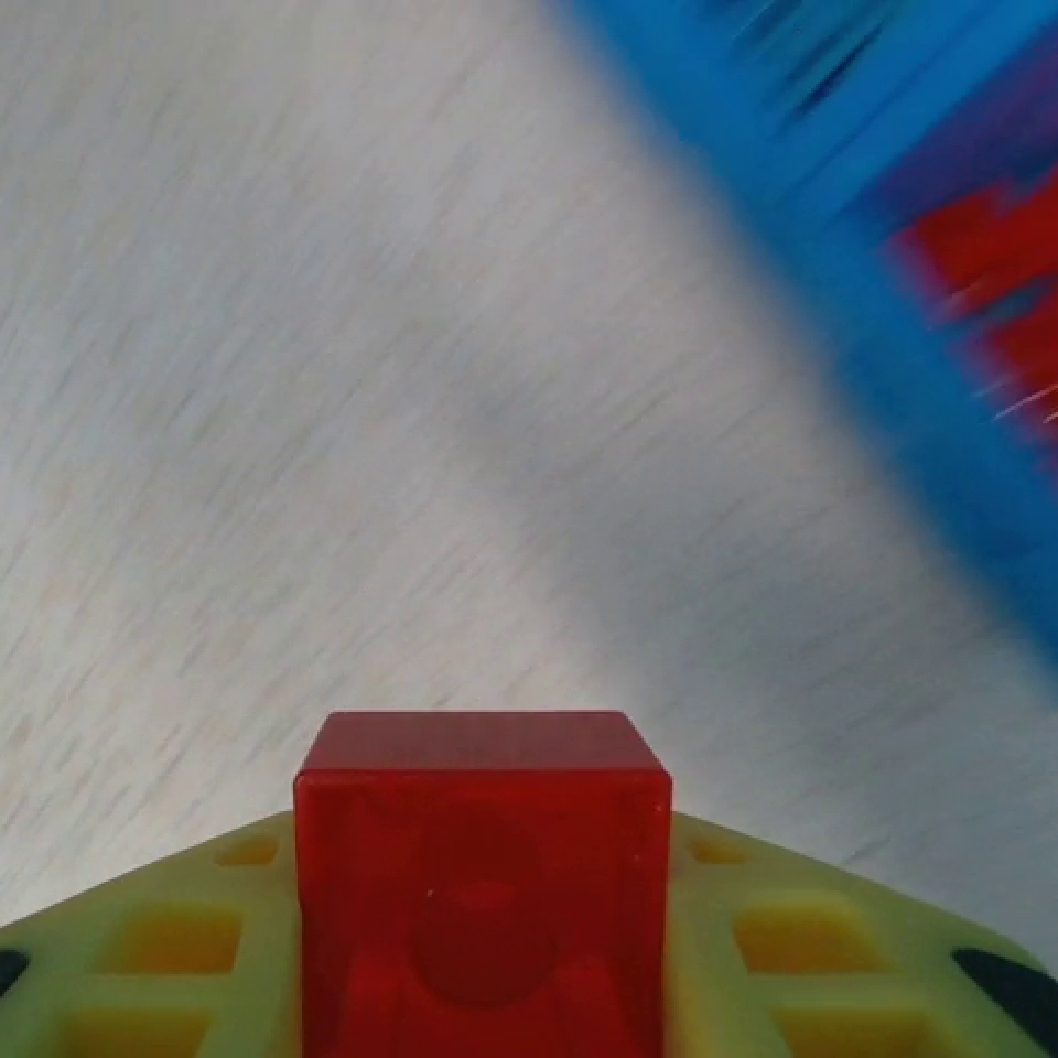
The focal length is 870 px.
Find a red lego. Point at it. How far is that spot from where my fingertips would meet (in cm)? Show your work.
Where the fingertips would meet: at (483, 858), depth ≈ 9.3 cm
Red lego: at (483, 849), depth ≈ 7.3 cm
Forward = object depth - fingertip depth = 7.3 - 9.3 = -2.0 cm
Right of the fingertips ≈ 0.0 cm
Down from the fingertips ≈ -0.8 cm
Straight-line distance = √(forward² + right² + down²) = √((-2.0)² + 0.0² + (-0.8)²) = 2.2 cm
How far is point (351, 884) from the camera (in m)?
0.07
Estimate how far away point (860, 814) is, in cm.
24.2
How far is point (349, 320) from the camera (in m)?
0.27
